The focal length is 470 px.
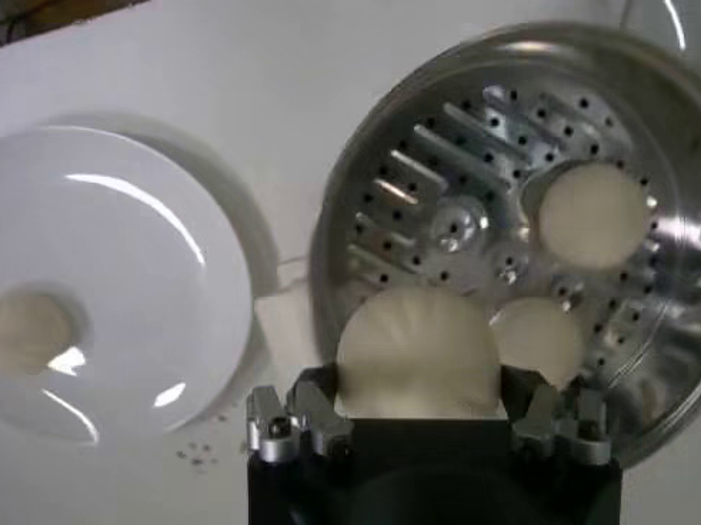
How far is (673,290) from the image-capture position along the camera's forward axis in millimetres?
350

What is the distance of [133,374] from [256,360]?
127 mm

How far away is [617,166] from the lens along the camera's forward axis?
34.0cm

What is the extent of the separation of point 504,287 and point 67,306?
0.43 m

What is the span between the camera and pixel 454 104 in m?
0.33

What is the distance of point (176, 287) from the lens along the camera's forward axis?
0.49 m

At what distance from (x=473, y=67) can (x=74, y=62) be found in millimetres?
373

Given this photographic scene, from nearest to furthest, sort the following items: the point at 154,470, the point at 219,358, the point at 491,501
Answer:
the point at 491,501 < the point at 219,358 < the point at 154,470

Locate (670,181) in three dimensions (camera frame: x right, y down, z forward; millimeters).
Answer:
(246, -62, 335)

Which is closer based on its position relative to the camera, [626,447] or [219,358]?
[626,447]

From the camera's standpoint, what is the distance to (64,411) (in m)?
0.52

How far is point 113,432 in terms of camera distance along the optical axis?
0.52 metres

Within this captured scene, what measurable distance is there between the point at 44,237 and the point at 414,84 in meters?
0.41

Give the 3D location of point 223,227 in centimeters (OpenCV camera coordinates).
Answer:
(-12.1, -3.4, 46.6)

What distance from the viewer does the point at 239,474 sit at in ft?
1.80

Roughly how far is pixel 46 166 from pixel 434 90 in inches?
14.65

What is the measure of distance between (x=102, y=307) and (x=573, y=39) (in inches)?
19.06

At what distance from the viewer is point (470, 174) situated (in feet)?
1.11

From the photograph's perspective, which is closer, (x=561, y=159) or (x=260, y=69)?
(x=561, y=159)

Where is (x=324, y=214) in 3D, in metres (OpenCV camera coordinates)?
(-0.014, -0.028, 0.273)

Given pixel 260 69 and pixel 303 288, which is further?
pixel 260 69

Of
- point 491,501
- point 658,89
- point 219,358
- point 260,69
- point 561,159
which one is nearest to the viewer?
point 491,501

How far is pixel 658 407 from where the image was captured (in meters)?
0.31
